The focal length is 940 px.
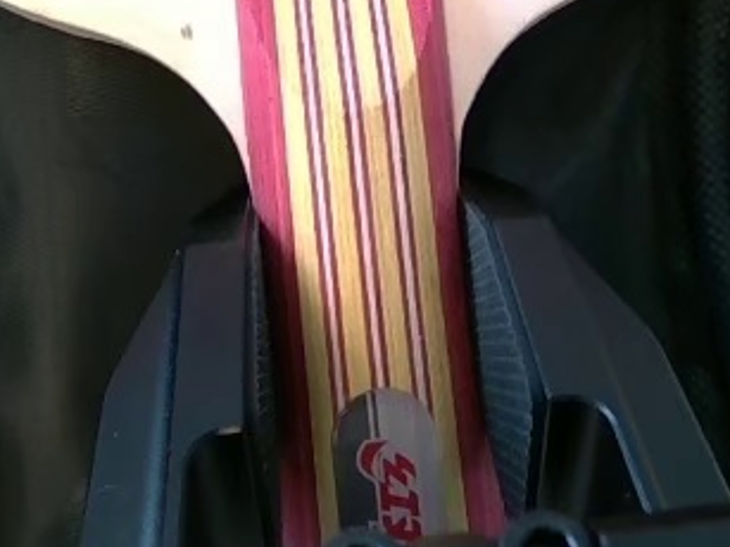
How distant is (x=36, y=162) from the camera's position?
129 mm

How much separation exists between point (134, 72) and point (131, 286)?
0.098ft

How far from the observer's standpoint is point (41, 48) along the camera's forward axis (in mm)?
127

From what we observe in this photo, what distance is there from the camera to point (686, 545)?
67mm

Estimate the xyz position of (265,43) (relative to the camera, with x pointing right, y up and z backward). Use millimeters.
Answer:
(-11, 26, -105)

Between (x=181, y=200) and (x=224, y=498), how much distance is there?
59 millimetres

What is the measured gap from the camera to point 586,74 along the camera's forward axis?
0.13 meters

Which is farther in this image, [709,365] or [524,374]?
[709,365]

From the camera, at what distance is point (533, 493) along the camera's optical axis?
0.09 metres

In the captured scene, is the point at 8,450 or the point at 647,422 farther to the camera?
the point at 8,450

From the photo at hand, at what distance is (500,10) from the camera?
0.360 ft

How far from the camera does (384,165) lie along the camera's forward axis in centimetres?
10.6

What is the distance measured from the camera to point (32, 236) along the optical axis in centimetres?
13.1

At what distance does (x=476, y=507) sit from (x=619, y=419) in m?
0.03

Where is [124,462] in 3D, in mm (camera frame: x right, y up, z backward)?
(-20, -15, -79)

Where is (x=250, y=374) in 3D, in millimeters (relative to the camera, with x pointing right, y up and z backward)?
(-10, -9, -86)

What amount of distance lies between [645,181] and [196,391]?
0.08 m

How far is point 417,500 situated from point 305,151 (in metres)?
0.04

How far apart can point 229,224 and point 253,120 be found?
0.040 feet

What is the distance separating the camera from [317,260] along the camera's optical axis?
107 mm
